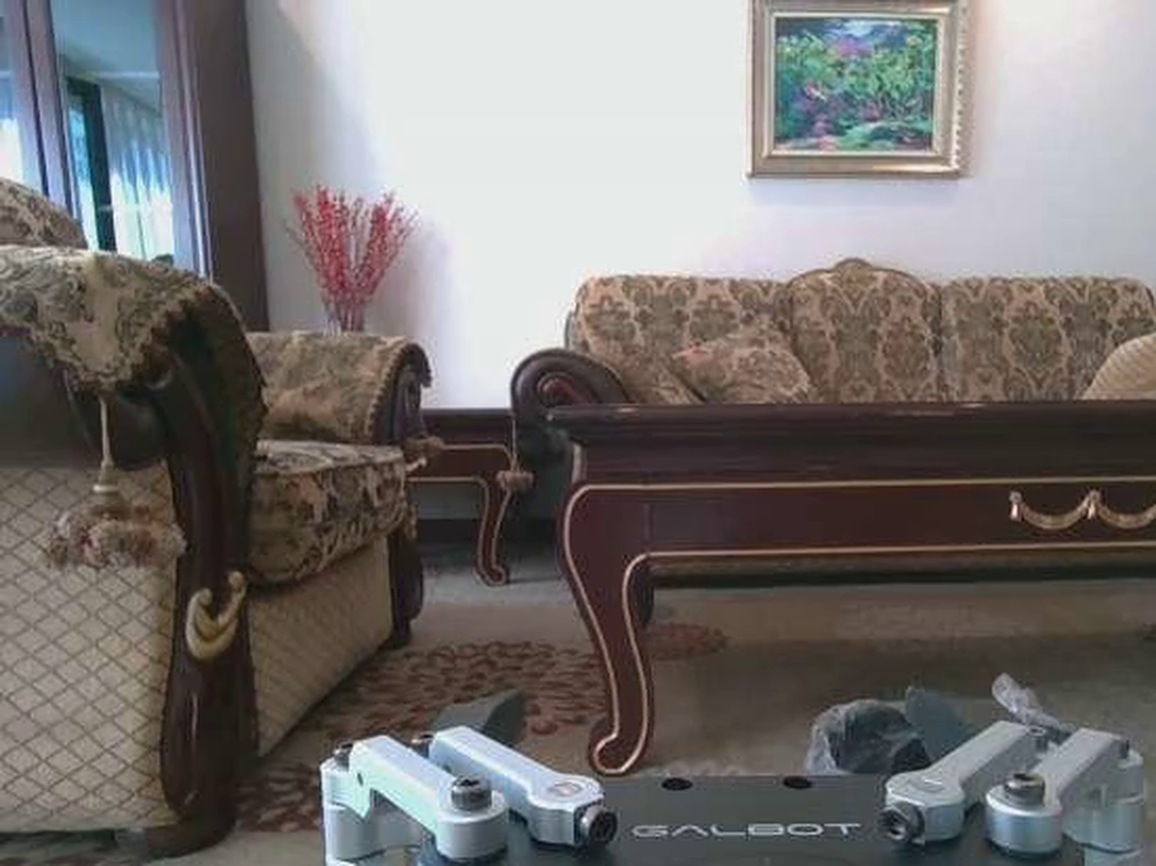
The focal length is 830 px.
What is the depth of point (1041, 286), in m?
2.860
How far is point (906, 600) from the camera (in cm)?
214.7
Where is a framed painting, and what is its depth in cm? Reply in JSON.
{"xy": [858, 87], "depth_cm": 301.6}
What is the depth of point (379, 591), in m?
1.604
